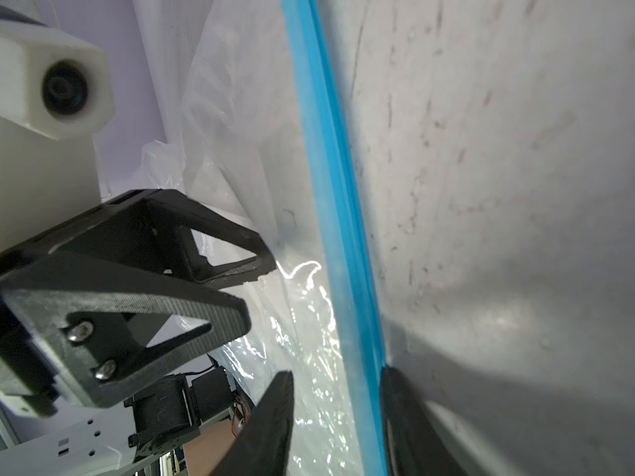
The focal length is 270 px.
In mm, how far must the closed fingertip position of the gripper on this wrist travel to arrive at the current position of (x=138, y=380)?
87

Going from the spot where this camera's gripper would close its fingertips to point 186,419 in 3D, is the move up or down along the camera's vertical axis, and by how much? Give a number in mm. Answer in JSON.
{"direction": "down", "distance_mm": 187}

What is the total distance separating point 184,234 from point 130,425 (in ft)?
1.13

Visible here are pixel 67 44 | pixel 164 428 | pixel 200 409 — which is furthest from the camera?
pixel 200 409

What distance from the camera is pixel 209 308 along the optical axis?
0.11 meters

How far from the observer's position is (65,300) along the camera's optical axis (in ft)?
0.33

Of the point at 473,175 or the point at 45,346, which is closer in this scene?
the point at 473,175

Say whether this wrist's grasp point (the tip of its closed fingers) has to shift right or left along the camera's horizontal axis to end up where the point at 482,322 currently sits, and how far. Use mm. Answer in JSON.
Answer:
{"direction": "right", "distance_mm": 33}

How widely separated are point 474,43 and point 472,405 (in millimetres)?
80

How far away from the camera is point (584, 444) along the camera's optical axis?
4.9 centimetres

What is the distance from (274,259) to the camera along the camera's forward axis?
15.6cm

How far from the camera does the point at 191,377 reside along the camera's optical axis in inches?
16.94

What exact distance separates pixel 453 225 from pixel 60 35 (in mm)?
153

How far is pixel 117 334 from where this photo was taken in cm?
12.3

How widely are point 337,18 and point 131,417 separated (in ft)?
1.56

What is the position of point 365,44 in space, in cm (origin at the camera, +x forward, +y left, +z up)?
(6.8, -1.3, 4.7)

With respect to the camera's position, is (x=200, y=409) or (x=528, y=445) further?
(x=200, y=409)

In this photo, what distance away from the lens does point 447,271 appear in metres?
0.07

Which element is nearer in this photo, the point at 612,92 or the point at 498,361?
the point at 612,92

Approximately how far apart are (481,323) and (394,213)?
0.03m

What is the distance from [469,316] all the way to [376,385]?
5.0 centimetres

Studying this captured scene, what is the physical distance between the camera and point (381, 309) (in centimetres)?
9.1

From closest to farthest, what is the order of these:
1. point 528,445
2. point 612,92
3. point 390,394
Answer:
point 612,92 → point 528,445 → point 390,394

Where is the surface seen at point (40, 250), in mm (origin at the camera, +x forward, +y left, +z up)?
(115, 110, -4)

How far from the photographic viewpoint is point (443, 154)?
5.8cm

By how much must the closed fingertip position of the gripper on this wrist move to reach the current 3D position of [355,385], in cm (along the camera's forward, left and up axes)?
(2.1, -1.1, -1.2)

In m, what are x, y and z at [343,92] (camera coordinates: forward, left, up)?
(0.079, -0.008, 0.041)
